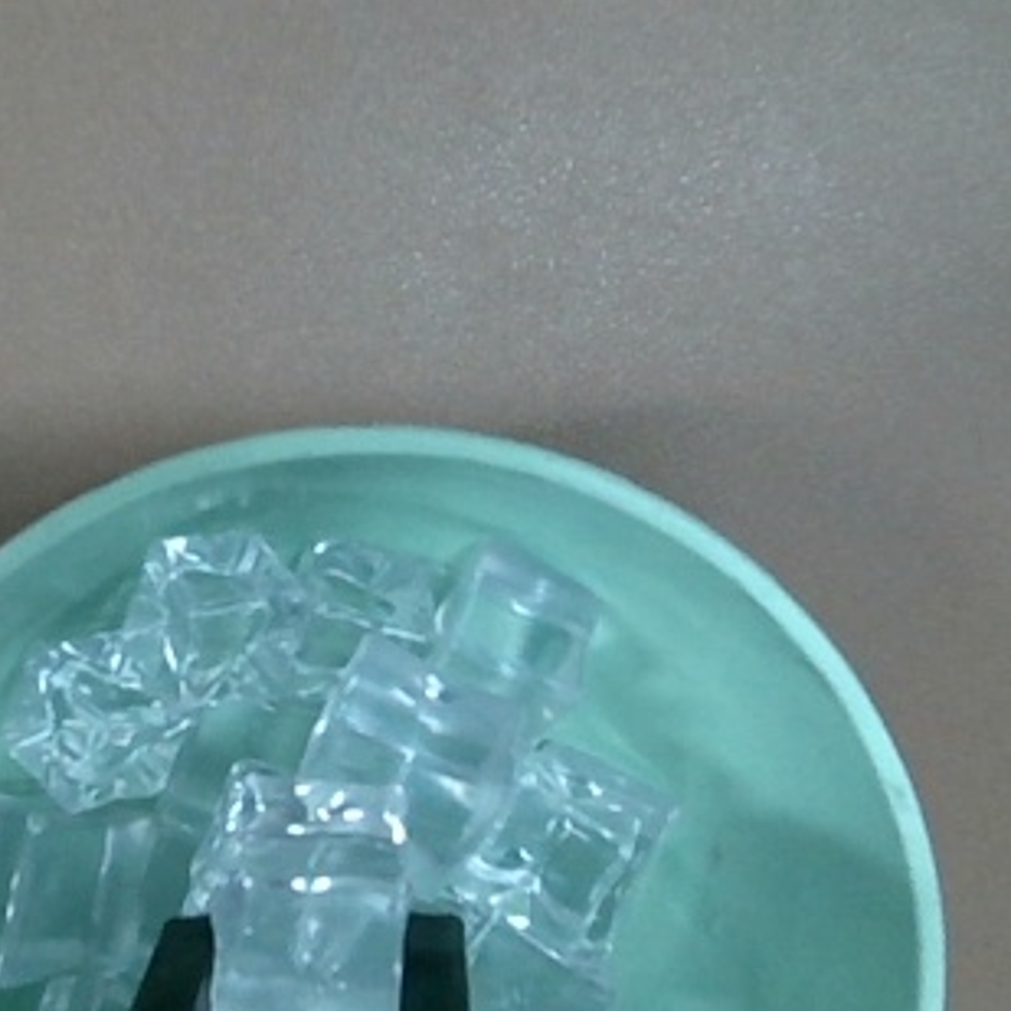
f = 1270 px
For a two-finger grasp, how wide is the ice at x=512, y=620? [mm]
20
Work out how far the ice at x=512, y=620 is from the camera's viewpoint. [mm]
168
